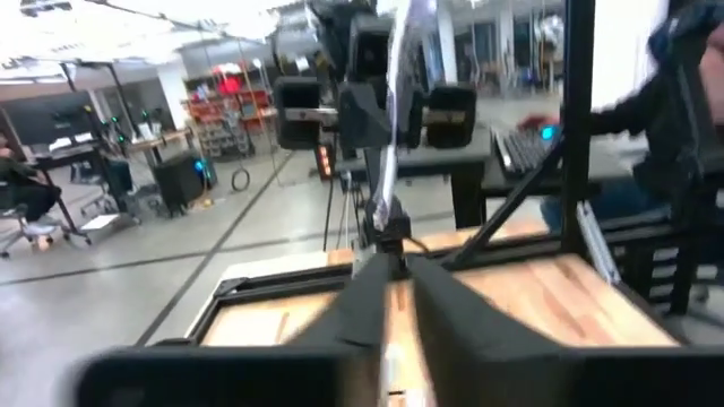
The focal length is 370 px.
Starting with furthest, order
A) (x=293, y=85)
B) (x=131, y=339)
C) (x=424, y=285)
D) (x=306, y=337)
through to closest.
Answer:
1. (x=131, y=339)
2. (x=293, y=85)
3. (x=424, y=285)
4. (x=306, y=337)

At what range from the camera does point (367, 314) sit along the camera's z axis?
0.069 meters

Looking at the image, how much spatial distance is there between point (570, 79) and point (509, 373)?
0.696m

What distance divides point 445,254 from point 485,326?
28.29 inches

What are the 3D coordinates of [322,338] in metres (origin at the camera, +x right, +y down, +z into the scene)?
(-0.007, 0.022, 0.060)

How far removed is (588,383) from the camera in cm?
3.6

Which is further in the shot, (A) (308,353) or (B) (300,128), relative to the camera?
(B) (300,128)

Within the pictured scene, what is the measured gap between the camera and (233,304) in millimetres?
732

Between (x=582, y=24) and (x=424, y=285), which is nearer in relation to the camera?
(x=424, y=285)

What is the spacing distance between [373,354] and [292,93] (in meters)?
0.291

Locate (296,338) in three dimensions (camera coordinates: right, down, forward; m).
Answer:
(-0.011, 0.022, 0.060)

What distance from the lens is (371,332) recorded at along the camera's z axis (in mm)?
64

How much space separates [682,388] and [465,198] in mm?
1030

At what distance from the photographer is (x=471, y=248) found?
0.721 metres

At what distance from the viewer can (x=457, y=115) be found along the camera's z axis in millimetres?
342

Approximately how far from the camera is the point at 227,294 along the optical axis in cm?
73.5

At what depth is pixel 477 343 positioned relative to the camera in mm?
61

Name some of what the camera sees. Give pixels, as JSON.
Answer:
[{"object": "slim pale toothbrush", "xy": [388, 170]}]
